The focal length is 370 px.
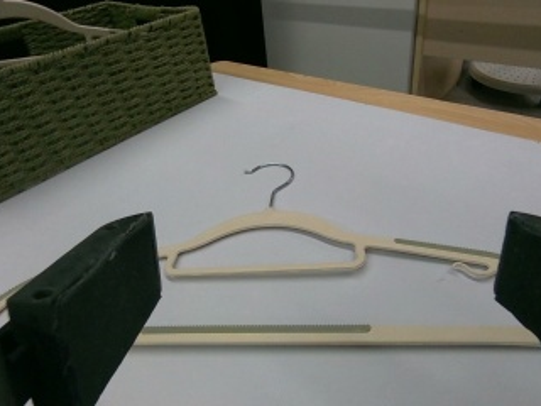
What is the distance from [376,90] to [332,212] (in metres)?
0.314

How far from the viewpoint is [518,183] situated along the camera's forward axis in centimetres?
30.9

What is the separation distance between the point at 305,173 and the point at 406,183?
99 mm

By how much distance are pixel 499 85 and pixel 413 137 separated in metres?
1.574

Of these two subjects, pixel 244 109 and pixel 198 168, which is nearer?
pixel 198 168

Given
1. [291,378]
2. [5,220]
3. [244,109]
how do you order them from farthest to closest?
[244,109], [5,220], [291,378]

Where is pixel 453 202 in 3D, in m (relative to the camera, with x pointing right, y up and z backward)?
(0.157, 0.001, -0.304)

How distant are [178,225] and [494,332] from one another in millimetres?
254

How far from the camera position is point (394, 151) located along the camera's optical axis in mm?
377

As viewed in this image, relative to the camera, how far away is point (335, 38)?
1557 millimetres

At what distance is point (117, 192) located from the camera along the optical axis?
0.393m

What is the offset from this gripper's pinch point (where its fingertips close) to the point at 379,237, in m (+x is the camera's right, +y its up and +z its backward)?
(0.068, -0.020, -0.165)

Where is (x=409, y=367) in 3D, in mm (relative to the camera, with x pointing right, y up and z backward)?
(79, -93, -203)

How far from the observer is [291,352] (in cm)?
22.2

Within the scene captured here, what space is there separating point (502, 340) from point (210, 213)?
0.244 m

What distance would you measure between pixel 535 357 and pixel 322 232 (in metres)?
0.158

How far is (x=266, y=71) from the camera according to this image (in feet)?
2.212

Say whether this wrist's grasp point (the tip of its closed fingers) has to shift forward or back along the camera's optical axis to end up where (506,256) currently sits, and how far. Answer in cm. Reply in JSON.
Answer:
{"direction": "back", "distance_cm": 2.7}

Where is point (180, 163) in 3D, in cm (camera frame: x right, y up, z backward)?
(-10.1, 4.5, -42.1)

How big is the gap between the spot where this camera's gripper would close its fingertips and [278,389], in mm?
137

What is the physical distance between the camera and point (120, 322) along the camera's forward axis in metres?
0.077

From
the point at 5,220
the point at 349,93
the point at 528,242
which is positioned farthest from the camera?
the point at 349,93

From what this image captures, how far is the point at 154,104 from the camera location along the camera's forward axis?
49.4 centimetres

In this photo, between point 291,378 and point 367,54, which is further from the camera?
point 367,54

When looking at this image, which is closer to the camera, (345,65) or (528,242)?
(528,242)

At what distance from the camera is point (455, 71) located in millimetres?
1773

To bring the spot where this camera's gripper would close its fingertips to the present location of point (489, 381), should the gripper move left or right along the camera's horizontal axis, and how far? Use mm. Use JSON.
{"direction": "right", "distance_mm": 102}
